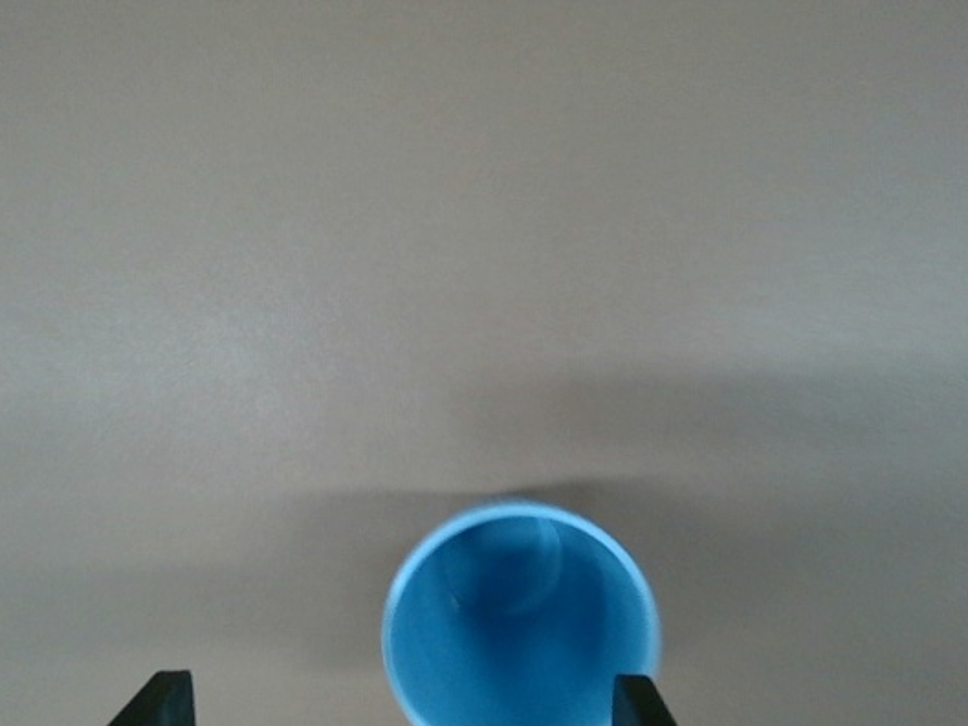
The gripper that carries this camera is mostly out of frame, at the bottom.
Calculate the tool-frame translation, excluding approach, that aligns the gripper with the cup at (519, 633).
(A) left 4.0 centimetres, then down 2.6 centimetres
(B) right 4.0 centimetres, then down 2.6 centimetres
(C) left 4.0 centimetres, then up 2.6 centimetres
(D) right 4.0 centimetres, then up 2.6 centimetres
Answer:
(B) right 4.0 centimetres, then down 2.6 centimetres
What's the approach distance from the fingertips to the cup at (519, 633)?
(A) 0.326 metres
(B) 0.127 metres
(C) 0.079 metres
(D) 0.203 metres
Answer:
(B) 0.127 metres
